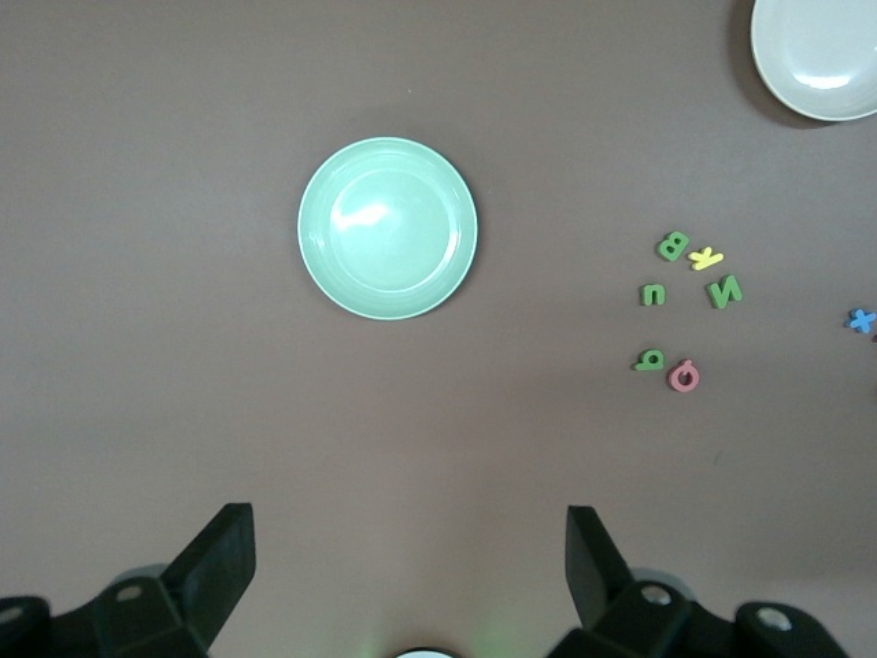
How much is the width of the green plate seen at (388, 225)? Around 19.8 cm
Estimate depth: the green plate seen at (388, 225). Around 60.9 cm
